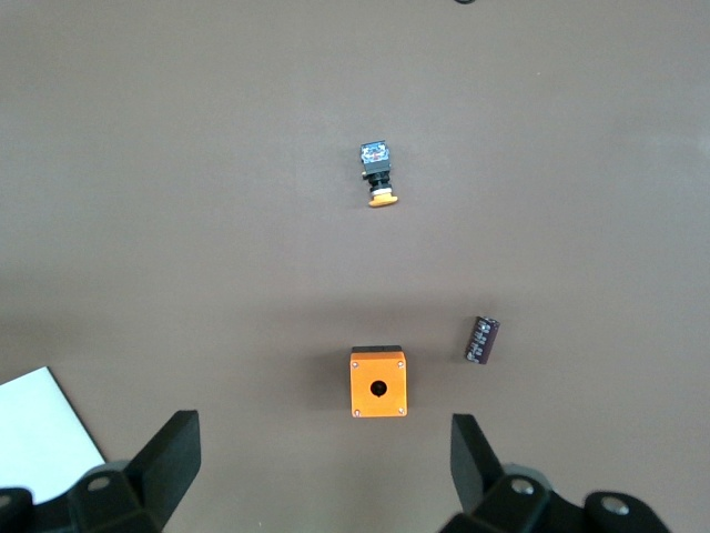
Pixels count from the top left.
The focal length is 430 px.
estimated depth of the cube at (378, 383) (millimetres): 564
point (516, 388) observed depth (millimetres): 620
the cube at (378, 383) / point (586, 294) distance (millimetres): 318
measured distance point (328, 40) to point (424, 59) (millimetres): 129
